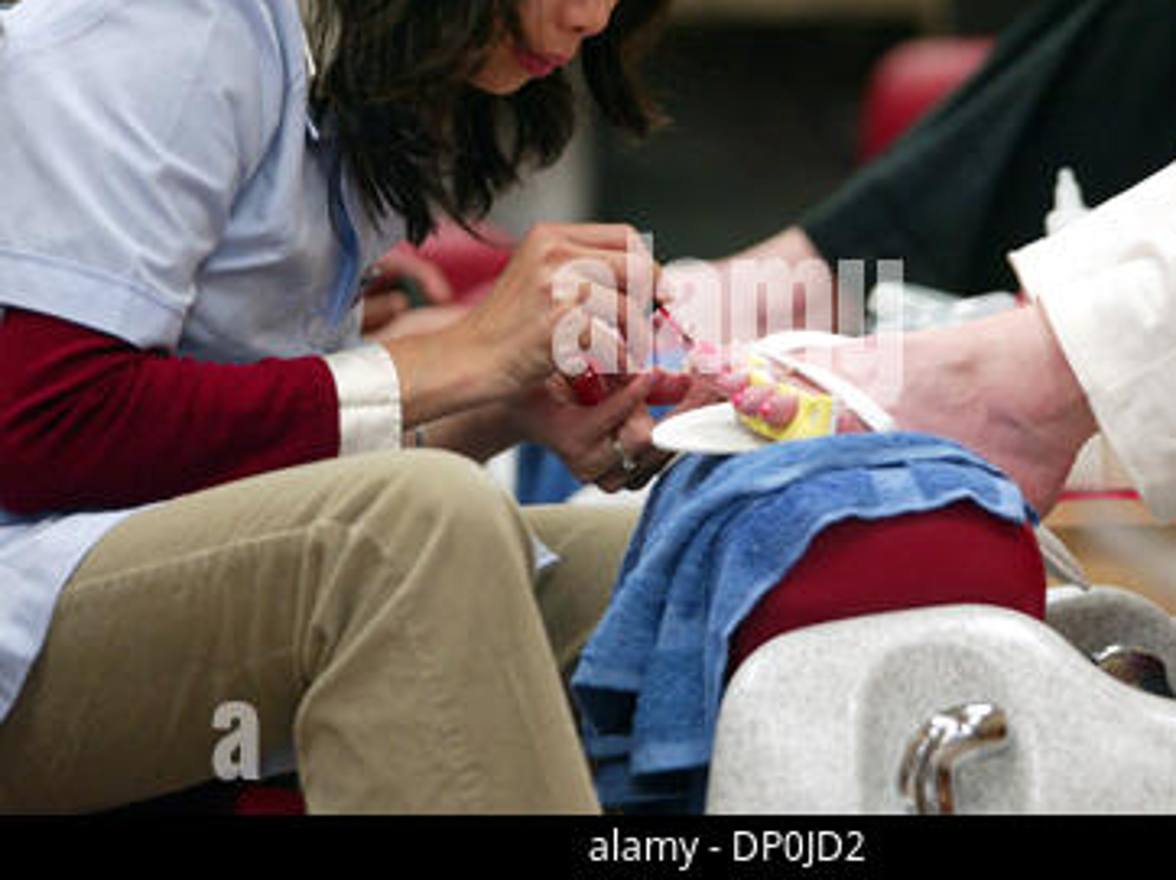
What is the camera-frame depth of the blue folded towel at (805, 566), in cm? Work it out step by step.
Edges: (583, 743), (1021, 492)
Actual span parallel to the image plane ≈ 22.6 cm
Span in the image = √((1021 − 583)² + (743 − 492)²) = 505 px
Focal length ≈ 7840 px
Depth = focal length × actual span ÷ span in the image = 7840 × 22.6 ÷ 505 = 350.9 cm
